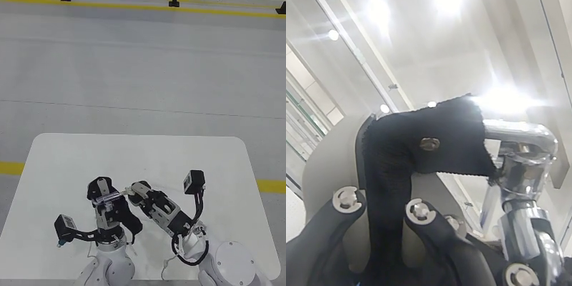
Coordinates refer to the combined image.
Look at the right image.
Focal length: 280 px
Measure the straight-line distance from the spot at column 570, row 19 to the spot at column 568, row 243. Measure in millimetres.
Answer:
About 5219 mm apart.
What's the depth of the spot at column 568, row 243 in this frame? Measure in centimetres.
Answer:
It's roughly 726 cm from the lens.
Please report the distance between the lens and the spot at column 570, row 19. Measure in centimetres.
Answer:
About 534 cm.
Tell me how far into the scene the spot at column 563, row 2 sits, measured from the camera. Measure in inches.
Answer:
It's about 200 in away.
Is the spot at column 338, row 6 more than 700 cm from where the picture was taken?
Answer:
no
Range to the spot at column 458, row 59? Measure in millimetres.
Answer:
Close to 6752 mm.
